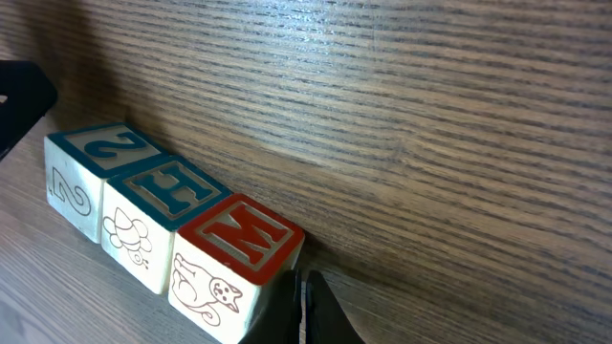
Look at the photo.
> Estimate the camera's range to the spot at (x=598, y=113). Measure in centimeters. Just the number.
6.2
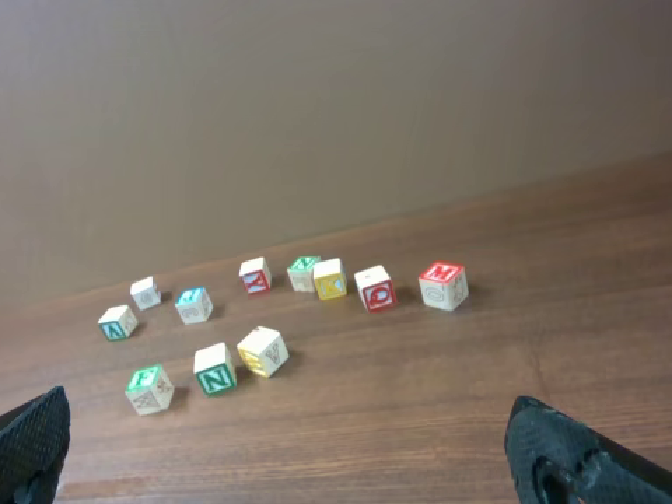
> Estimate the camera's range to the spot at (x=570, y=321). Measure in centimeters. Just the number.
37.1
